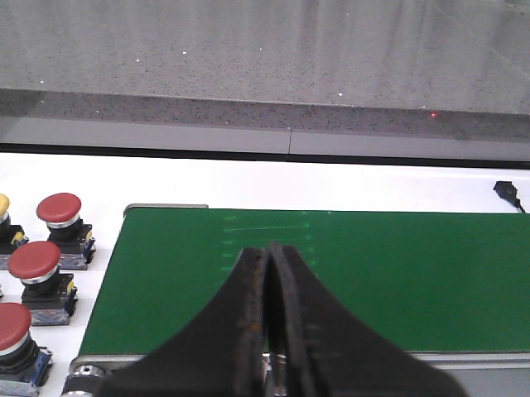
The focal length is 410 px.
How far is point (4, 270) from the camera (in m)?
0.410
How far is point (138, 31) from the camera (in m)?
0.703
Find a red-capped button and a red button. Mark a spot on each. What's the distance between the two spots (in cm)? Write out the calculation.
Red-capped button: pixel (15, 316), depth ≈ 29.0 cm
Red button: pixel (58, 208), depth ≈ 37.9 cm
Offset in the image plane ≈ 7.1 cm
Depth offset = 37.9 - 29.0 = 8.9 cm
Total distance = √(offset in the image plane² + depth offset²) = √(7.1² + 8.9²) = 11.4 cm
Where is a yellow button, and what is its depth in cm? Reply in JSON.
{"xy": [4, 202], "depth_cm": 38.3}
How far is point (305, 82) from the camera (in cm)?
58.9
